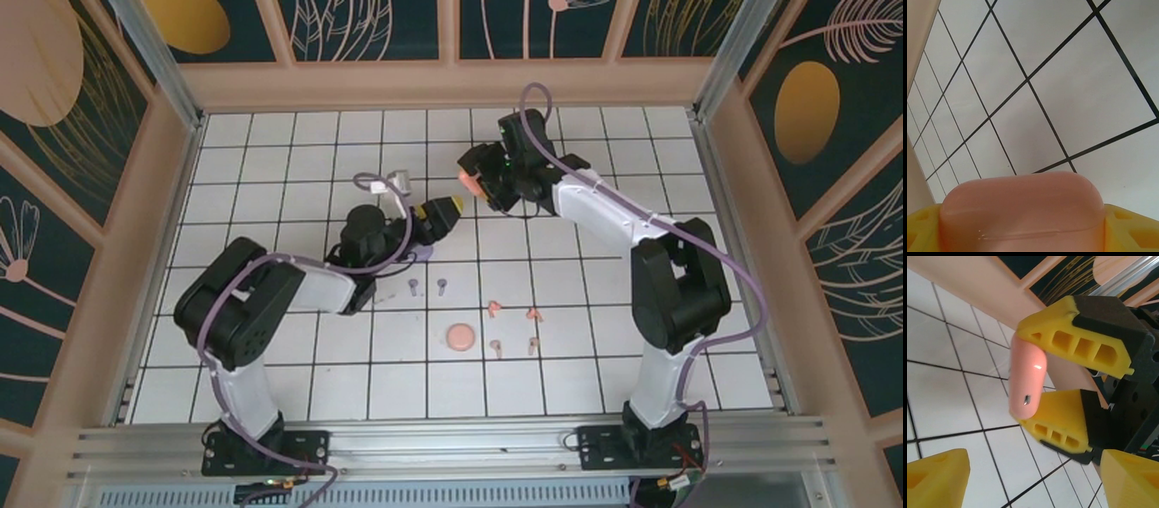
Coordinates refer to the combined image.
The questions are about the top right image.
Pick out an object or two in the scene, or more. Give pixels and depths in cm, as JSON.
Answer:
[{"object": "closed case", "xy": [1021, 221], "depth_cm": 7.3}]

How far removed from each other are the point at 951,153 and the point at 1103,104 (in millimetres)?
344

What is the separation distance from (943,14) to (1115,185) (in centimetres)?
34.5

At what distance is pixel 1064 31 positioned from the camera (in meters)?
0.219

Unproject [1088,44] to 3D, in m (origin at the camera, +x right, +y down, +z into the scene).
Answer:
(0.048, -0.071, 0.205)

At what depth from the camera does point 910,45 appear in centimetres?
45.7

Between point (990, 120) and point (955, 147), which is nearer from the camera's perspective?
point (990, 120)

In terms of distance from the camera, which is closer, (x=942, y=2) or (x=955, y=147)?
(x=942, y=2)

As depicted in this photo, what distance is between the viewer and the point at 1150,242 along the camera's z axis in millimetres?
67

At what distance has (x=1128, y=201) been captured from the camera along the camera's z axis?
0.696 ft

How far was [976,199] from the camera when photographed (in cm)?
7.6

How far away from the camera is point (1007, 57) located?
27.9cm

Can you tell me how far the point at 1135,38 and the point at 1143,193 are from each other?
0.417 feet

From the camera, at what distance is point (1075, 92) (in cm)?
22.6

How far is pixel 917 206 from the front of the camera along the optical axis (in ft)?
2.081

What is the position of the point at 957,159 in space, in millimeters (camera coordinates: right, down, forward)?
(-149, 66, 444)

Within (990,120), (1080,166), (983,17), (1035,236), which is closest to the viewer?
(1035,236)

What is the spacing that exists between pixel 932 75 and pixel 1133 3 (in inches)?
14.61
